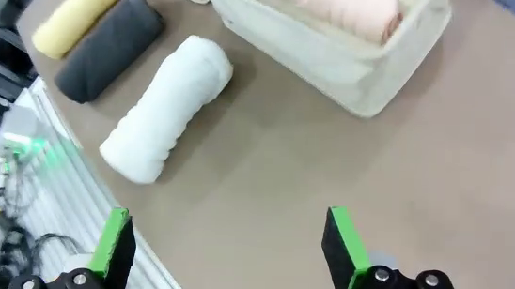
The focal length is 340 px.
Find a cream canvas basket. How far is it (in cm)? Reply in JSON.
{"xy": [337, 69], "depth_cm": 32.4}
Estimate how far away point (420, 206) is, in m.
0.34
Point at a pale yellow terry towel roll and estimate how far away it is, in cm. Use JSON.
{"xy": [77, 12], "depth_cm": 58.7}
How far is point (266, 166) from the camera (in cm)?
42.5
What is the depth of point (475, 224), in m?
0.31
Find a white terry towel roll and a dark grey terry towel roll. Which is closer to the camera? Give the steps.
White terry towel roll: at (169, 108), depth ≈ 42.2 cm
Dark grey terry towel roll: at (109, 45), depth ≈ 51.4 cm
Depths: 42.2 < 51.4
Answer: white terry towel roll
